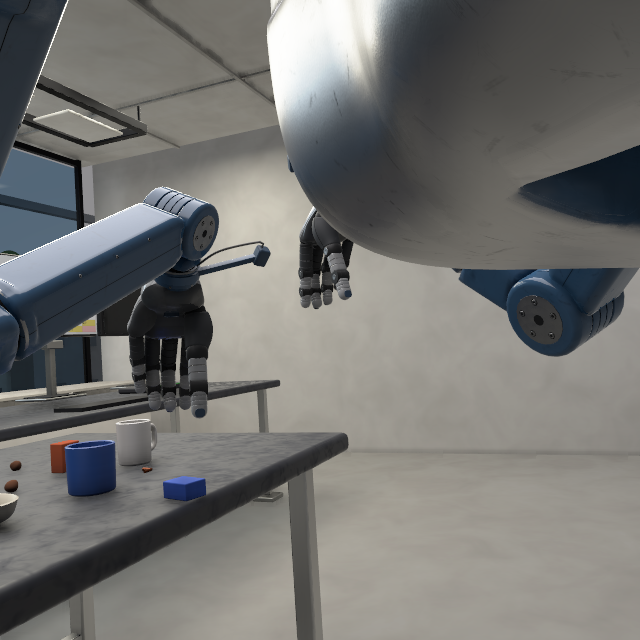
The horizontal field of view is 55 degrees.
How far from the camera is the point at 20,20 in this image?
0.321m

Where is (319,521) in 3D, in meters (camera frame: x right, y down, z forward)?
(-0.003, 1.082, 3.287)

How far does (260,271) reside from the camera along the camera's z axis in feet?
18.466

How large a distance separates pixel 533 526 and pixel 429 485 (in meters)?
1.010

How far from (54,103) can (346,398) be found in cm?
326.4

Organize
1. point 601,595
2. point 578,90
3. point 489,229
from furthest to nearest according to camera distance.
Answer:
point 601,595 → point 489,229 → point 578,90

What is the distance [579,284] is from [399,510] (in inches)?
114.04

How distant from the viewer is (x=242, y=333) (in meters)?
5.694

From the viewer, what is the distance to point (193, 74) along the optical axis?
4226 millimetres

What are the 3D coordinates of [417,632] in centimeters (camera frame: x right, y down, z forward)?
(31.6, 101.2, 198.2)

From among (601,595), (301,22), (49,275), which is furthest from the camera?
(601,595)

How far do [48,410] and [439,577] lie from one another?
1.767 metres

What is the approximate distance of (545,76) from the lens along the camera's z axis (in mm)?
125

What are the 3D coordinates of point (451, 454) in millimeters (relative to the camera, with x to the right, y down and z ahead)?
(1053, 1077, 4900)

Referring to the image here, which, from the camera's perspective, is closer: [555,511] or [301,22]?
[301,22]

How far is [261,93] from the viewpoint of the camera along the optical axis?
4.549m

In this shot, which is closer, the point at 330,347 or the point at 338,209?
the point at 338,209

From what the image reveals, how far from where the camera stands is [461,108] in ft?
0.487

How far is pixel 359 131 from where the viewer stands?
24.0 cm

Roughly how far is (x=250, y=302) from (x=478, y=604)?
12.748ft

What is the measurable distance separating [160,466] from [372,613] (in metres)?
1.326

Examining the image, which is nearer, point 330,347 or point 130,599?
point 130,599

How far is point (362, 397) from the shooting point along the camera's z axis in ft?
17.174
